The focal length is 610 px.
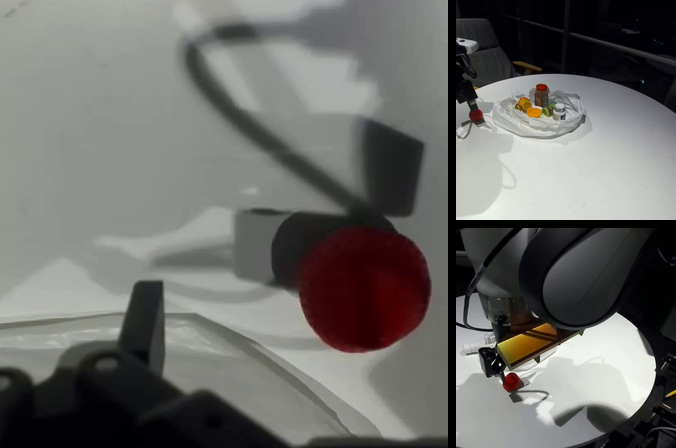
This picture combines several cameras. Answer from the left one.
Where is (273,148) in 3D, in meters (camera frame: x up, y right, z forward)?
(0.028, 0.018, 0.222)

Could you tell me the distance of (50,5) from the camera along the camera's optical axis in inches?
8.20

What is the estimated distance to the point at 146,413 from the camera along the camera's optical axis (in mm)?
95

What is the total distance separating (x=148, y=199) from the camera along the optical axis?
236mm

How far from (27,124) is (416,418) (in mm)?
202

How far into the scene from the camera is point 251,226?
23.6cm

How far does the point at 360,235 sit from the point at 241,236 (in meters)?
0.048

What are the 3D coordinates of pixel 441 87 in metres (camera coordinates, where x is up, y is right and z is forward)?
(0.046, 0.073, 0.207)

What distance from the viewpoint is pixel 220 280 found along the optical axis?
0.248 metres

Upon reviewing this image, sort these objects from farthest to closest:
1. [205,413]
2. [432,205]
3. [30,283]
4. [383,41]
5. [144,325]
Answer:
[30,283]
[432,205]
[383,41]
[144,325]
[205,413]

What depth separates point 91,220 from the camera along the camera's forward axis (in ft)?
0.794

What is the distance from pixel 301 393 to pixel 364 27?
0.149 metres

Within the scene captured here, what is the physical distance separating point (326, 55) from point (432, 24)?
0.114 feet

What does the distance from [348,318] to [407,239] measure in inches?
1.43

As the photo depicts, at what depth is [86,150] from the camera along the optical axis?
230 millimetres

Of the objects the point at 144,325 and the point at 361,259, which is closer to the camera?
the point at 144,325

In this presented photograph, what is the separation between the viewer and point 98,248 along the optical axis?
247 millimetres

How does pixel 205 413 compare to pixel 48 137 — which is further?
pixel 48 137

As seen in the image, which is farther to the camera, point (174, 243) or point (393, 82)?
point (174, 243)

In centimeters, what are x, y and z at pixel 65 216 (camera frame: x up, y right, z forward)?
(0.3, -6.3, 24.2)

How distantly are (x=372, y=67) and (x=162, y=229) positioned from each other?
0.324 feet

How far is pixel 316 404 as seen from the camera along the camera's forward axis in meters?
0.261

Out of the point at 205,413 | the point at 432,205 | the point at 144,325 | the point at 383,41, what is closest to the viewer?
the point at 205,413
